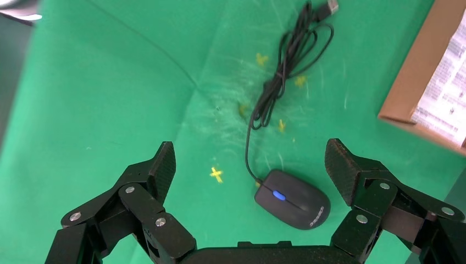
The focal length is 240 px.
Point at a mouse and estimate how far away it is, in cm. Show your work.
Pixel: (297, 203)
Endpoints: (261, 182), (325, 219)
Apparent size = sqrt((325 - 261)^2 + (219 - 182)^2) = 74 px
True size: about 9.9 cm
Depth = focal length * true size / apparent size = 240 * 9.9 / 74 = 32.1 cm
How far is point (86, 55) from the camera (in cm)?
22.7
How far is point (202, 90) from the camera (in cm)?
26.0
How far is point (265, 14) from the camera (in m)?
0.26
